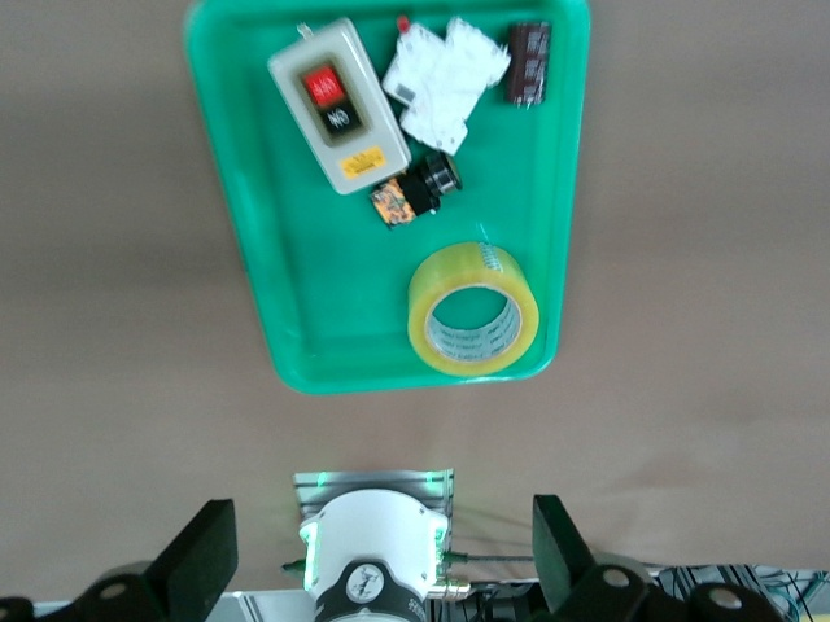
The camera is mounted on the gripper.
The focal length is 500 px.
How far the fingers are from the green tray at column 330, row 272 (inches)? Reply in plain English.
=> Straight-line range from the fingertips to the green tray at column 330, row 272: 12.0 in.
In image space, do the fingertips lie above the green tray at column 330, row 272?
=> No.
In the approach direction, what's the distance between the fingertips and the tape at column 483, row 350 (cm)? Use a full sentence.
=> In the gripper's forward direction, the gap from the tips to the tape at column 483, row 350 measures 29.1 cm.
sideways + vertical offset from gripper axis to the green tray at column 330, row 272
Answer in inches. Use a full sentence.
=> Aligning the claw with the green tray at column 330, row 272 in the end effector's frame takes 2.7 in left and 3.0 in up.
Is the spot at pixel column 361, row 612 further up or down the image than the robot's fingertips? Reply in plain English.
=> In the image, the spot at pixel column 361, row 612 appears further down.
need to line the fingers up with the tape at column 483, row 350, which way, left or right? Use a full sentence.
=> The tape at column 483, row 350 lies to the gripper's right.
